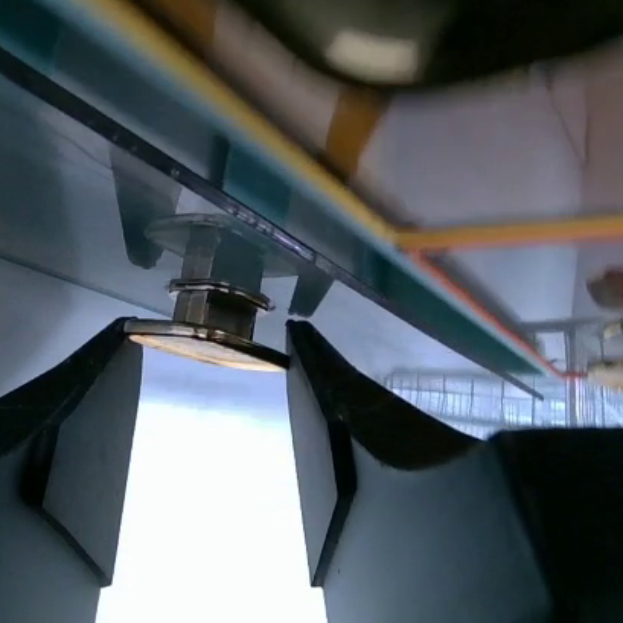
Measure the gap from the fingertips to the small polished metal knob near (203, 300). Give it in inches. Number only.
1.2
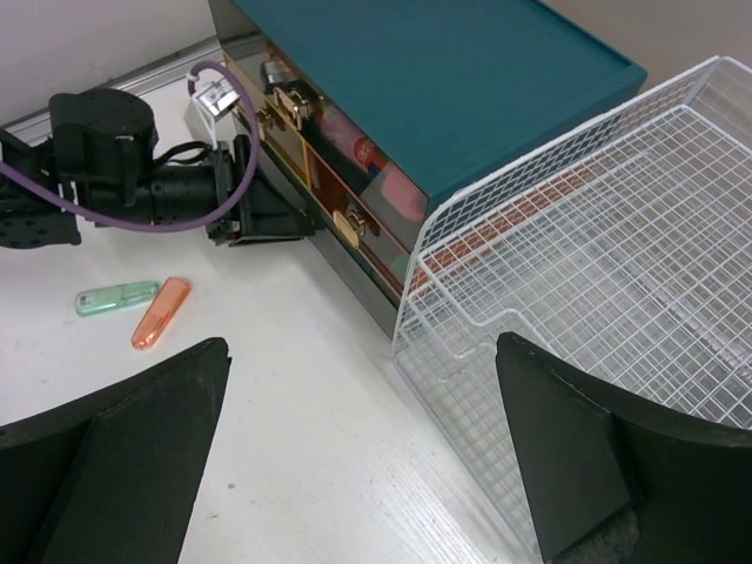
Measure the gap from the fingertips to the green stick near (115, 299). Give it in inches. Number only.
17.2
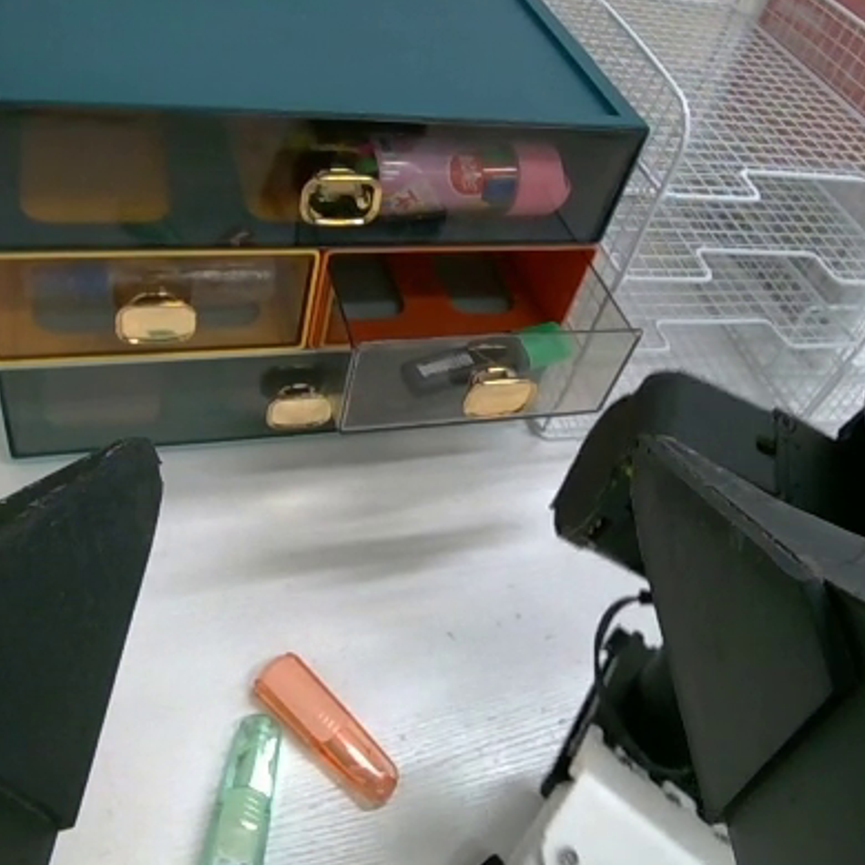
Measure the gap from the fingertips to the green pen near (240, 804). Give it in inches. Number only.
11.9
